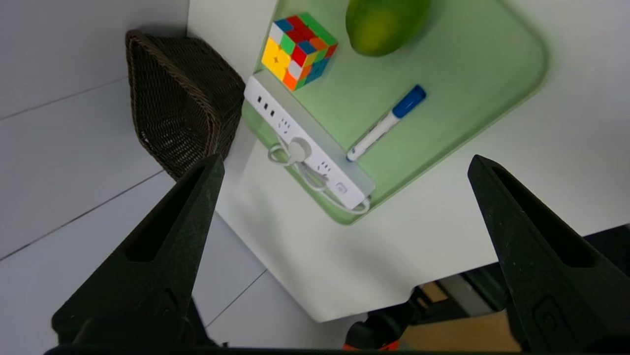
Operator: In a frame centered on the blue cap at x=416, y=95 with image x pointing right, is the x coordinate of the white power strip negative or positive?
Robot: Negative
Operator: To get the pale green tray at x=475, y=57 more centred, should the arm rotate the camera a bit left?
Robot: No
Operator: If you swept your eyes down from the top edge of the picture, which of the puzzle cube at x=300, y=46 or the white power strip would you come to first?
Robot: The puzzle cube
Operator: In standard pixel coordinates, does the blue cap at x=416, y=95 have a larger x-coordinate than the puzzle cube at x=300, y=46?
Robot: Yes
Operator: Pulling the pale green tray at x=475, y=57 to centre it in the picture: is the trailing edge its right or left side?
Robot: Right
